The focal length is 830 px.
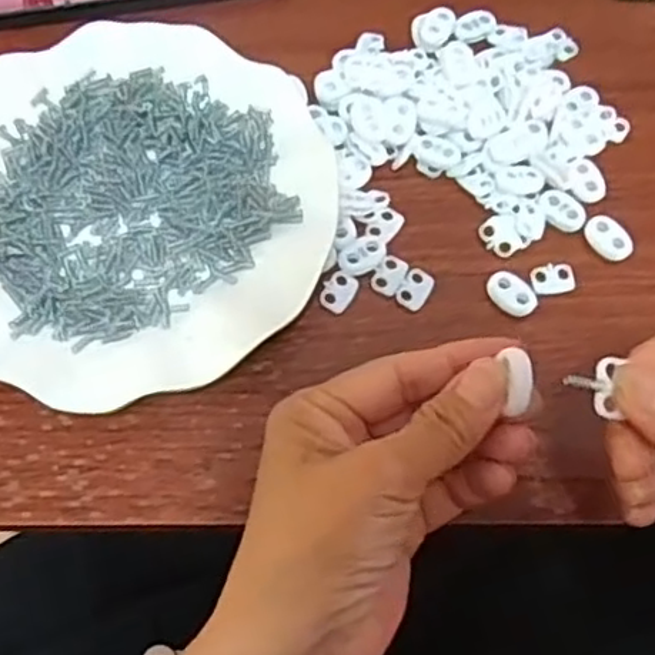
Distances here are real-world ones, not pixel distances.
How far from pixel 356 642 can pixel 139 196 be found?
218mm

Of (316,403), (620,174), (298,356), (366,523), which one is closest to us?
(366,523)

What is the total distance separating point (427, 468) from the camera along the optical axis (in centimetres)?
26.3

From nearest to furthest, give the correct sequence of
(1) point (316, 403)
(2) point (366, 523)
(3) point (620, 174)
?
(2) point (366, 523) → (1) point (316, 403) → (3) point (620, 174)

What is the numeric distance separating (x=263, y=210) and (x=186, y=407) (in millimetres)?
93

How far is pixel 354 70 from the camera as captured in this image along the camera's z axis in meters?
0.40

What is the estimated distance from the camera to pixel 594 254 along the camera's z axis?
379 mm

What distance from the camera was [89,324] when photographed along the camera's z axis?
1.126ft

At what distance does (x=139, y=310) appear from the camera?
0.35 meters

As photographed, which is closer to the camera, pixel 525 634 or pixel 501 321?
pixel 501 321

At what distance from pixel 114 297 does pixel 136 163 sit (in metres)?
0.07

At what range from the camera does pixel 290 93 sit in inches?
15.10

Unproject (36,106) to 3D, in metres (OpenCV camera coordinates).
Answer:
(-0.136, -0.104, 0.381)

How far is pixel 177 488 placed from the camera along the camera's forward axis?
33.3cm

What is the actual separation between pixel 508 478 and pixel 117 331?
0.17 m

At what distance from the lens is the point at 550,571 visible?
0.41 meters

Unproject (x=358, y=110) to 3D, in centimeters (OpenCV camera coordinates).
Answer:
(1.5, -10.2, 39.3)

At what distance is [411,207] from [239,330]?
0.343ft

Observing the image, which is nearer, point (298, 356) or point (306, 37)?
point (298, 356)

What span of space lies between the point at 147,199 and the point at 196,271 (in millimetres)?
44

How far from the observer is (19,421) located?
0.34 metres

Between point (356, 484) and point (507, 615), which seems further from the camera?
point (507, 615)

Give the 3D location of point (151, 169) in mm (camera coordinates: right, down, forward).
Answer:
(-81, -73, 379)
